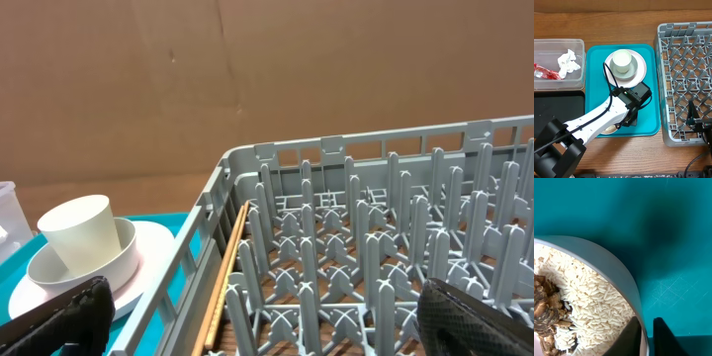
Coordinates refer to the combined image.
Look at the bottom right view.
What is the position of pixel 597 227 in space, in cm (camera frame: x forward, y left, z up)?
(11.1, 1.6, 2.6)

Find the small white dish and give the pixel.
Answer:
(588, 252)

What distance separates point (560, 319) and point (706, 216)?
0.396 feet

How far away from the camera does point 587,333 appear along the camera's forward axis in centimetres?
12.8

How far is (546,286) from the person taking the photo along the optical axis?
113 mm

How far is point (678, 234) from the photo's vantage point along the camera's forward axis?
99 millimetres

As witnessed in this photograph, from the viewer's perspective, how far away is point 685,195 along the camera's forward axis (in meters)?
0.09

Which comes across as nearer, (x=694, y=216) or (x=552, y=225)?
(x=694, y=216)

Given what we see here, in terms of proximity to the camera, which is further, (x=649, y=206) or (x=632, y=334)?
(x=649, y=206)

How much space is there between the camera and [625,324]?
0.423ft

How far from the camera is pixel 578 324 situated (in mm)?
125

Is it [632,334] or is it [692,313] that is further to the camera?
[692,313]

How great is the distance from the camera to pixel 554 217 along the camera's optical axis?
0.378 feet

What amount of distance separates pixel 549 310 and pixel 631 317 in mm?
58

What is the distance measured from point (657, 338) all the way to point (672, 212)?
7.2 cm

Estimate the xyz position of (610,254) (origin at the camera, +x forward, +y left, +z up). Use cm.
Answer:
(10.8, 0.8, 0.8)

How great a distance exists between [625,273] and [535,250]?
2.58 inches

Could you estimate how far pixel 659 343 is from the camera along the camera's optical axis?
0.207 ft
